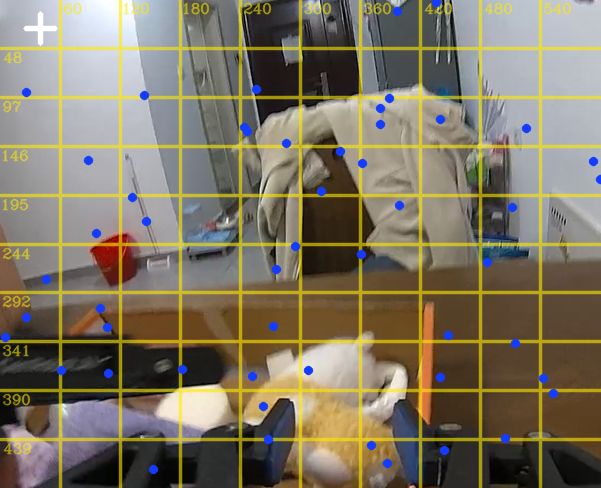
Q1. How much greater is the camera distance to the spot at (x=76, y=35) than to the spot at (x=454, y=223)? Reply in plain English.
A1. The spot at (x=76, y=35) sits deeper in the scene than the spot at (x=454, y=223), by 143 cm.

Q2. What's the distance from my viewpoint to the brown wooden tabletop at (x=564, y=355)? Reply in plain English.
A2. As far as I can tell, the brown wooden tabletop at (x=564, y=355) is 29 cm from the camera.

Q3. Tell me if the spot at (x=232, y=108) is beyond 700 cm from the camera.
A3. No

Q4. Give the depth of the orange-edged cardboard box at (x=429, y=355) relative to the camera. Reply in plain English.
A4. The distance between the lens and the orange-edged cardboard box at (x=429, y=355) is 23 cm.

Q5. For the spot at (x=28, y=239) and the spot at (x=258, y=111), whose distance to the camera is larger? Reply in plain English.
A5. Comparing the spot at (x=28, y=239) with the spot at (x=258, y=111), the object at greater depth is the spot at (x=258, y=111).

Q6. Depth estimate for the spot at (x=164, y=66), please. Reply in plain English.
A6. The z-distance from the camera to the spot at (x=164, y=66) is 269 cm.

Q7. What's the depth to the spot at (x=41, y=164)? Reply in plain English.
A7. The camera is separated from the spot at (x=41, y=164) by 274 cm.

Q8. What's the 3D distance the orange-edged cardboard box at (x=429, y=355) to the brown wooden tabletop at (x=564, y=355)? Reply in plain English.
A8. The real-world distance between the orange-edged cardboard box at (x=429, y=355) and the brown wooden tabletop at (x=564, y=355) is approximately 16 cm.

